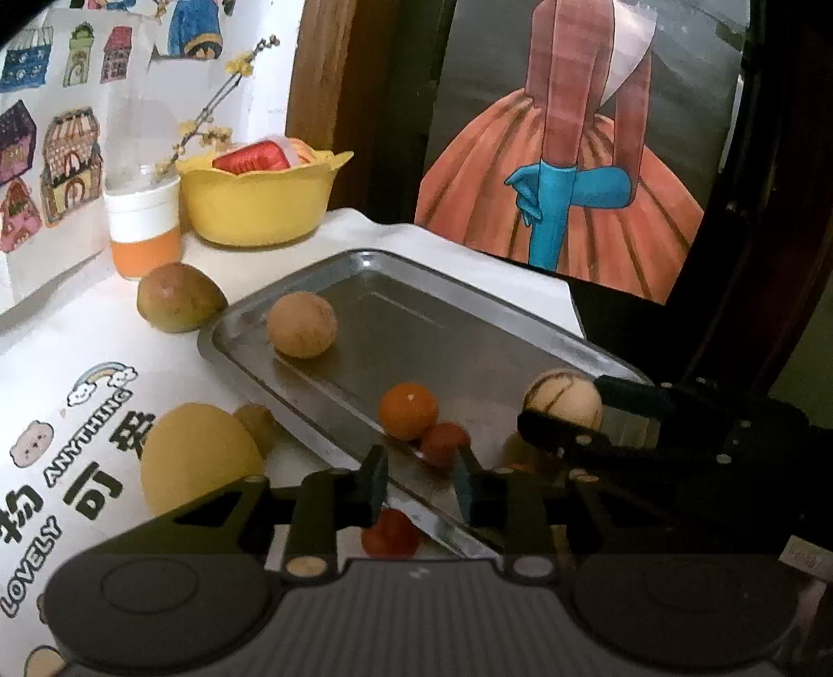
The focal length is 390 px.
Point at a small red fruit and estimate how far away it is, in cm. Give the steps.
Pixel: (443, 443)
Edge pixels: (428, 463), (458, 425)
Apparent size = √((458 − 428)² + (463 − 425)²) = 48 px
Real size ≈ 2.6 cm
Depth = focal length × real size ÷ apparent size = 390 × 2.6 ÷ 48 = 21.1 cm
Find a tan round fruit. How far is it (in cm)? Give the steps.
Pixel: (302, 331)
Edge pixels: (266, 325), (337, 325)
Apparent size = 337 − 266 = 71 px
Real size ≈ 4.8 cm
Depth = focal length × real size ÷ apparent size = 390 × 4.8 ÷ 71 = 26.4 cm
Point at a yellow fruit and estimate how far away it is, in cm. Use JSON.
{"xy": [201, 459], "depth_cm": 12.8}
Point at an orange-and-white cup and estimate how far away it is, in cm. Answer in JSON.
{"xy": [143, 229], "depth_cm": 28.2}
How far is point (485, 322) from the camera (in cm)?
31.9
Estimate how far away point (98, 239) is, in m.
0.278
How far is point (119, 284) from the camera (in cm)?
29.6
